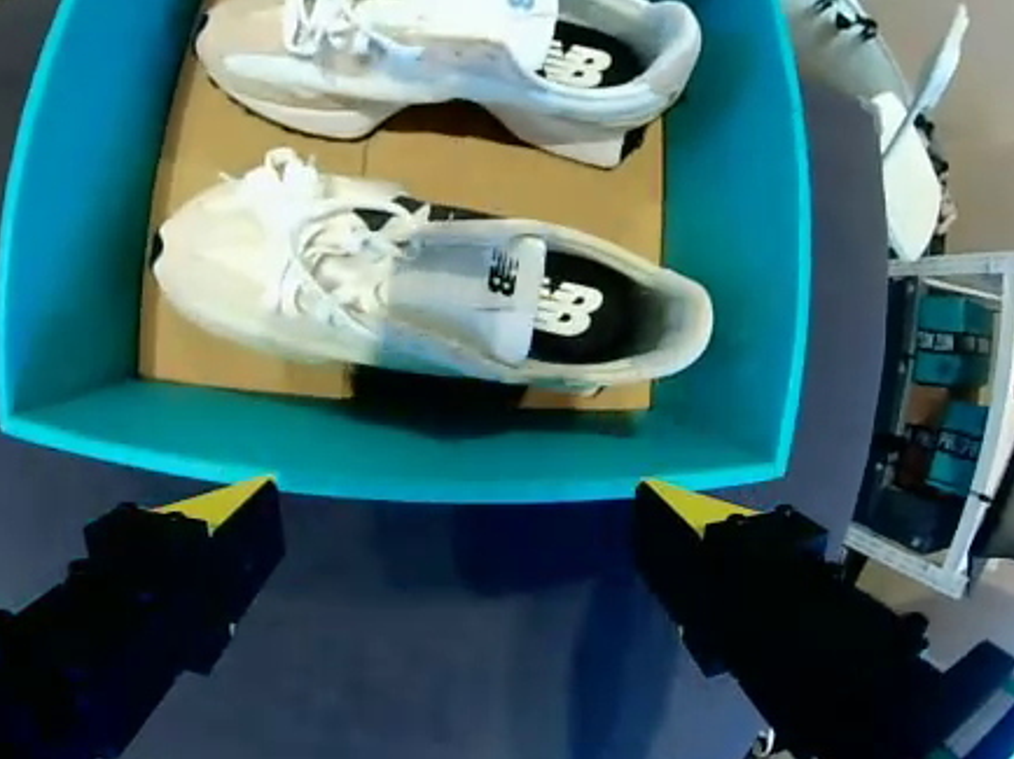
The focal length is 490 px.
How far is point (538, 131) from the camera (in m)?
0.282
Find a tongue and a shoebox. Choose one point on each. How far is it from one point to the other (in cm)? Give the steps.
Tongue: at (475, 293), depth ≈ 19.9 cm
Shoebox: at (94, 374), depth ≈ 22.4 cm
Difference in the image plane ≈ 22.0 cm
Depth difference = 22.4 − 19.9 = 2.5 cm
Total distance = √(difference in the image plane² + depth difference²) = √(22.0² + 2.5²) = 22.1 cm
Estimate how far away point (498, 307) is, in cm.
19.4
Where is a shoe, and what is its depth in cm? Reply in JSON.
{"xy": [328, 47], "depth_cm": 21.6}
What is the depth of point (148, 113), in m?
0.251
